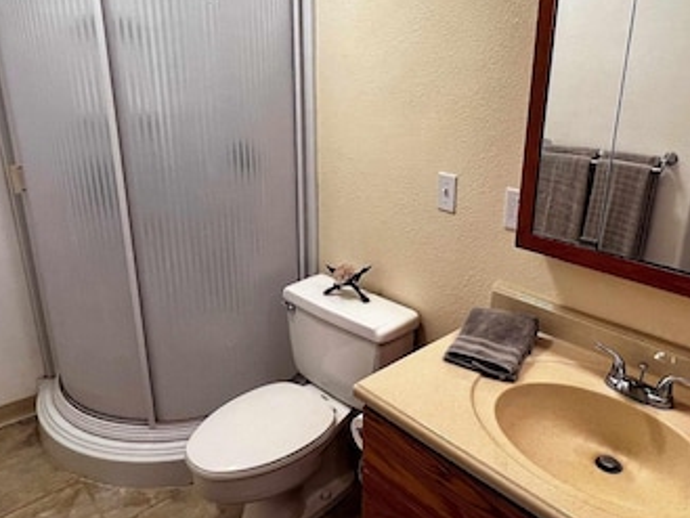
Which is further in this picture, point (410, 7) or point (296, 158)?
point (296, 158)

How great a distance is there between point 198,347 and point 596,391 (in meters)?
1.39

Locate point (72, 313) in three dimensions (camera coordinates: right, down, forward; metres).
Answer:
(-0.99, 0.19, 2.02)

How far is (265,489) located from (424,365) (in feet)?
2.23

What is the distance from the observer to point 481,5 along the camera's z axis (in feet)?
4.09

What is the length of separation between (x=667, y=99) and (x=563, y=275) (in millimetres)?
469

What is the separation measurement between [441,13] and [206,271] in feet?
3.80

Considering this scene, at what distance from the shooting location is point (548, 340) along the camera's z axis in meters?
1.29

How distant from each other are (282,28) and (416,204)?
2.57 ft

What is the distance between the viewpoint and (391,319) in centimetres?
161

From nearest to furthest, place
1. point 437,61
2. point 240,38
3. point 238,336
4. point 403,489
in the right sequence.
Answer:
point 403,489, point 437,61, point 240,38, point 238,336

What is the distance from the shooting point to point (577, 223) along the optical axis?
117cm

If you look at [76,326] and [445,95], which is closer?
[445,95]

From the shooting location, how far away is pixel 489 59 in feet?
4.15

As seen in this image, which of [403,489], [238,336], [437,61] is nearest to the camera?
[403,489]

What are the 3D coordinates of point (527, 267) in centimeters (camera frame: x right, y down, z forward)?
(49, 2, 133)

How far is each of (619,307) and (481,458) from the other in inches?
21.2

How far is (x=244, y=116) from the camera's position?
177 cm

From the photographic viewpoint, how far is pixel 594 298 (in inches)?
47.9

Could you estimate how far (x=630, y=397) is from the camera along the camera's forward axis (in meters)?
1.08

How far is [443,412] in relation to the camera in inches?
41.1

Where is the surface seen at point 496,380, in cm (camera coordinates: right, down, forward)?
(35, 27, 115)

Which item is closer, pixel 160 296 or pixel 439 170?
pixel 439 170
